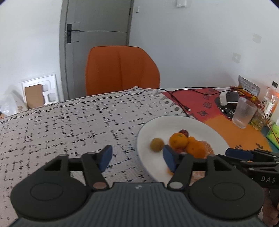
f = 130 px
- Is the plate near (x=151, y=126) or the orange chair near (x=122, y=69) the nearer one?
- It's the plate.
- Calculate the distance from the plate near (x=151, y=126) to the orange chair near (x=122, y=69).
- Approximately 55.8 cm.
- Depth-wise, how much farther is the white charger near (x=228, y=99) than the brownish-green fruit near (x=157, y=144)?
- Something like 25.5 cm.
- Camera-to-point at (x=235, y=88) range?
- Estimated at 52.5 cm.
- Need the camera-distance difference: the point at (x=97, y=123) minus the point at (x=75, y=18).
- Close to -71.4 cm.
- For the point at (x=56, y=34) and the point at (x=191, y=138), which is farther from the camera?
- I think the point at (x=56, y=34).
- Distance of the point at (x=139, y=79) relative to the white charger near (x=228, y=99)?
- ~52.7 cm
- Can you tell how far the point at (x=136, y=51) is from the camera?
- About 74.9 cm.
